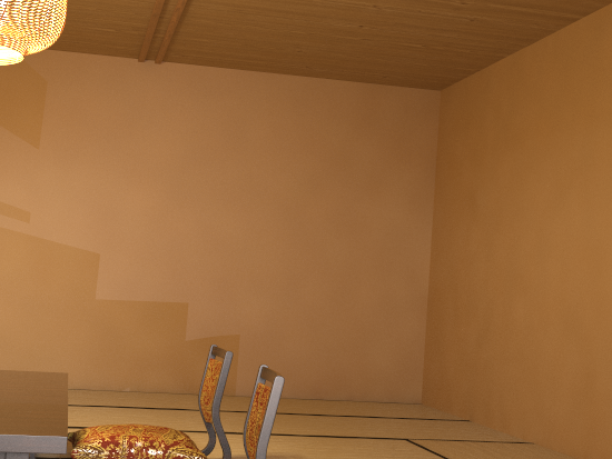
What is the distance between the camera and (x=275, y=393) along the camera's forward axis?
307cm

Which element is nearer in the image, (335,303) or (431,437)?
(431,437)

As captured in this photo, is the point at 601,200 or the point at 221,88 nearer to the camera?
the point at 601,200

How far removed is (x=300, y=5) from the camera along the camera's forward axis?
19.2ft

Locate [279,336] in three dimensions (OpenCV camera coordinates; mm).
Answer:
(-203, 826, 7593)

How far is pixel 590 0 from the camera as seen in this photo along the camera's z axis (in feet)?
18.1

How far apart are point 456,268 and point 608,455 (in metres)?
2.42

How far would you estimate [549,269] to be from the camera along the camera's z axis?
19.6 feet

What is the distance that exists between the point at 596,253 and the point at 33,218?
13.1 ft

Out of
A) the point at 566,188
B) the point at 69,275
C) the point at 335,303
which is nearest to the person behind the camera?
the point at 566,188

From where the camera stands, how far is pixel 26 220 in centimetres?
719

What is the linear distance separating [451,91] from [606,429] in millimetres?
3369

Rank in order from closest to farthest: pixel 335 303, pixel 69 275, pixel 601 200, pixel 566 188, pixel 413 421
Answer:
pixel 601 200 → pixel 566 188 → pixel 413 421 → pixel 69 275 → pixel 335 303

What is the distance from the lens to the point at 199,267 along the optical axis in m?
7.47

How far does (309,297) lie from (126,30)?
2.46 meters

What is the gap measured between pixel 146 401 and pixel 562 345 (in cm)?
281

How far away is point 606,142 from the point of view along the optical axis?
17.9 ft

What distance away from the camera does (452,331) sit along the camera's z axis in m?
7.34

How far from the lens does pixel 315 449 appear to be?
511cm

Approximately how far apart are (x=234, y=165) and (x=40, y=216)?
1506 mm

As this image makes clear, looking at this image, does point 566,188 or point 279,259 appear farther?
point 279,259

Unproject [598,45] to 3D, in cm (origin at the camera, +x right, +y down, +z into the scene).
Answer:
(162, -102, 565)

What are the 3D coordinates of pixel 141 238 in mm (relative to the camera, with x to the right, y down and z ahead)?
(-1235, 67, 7381)
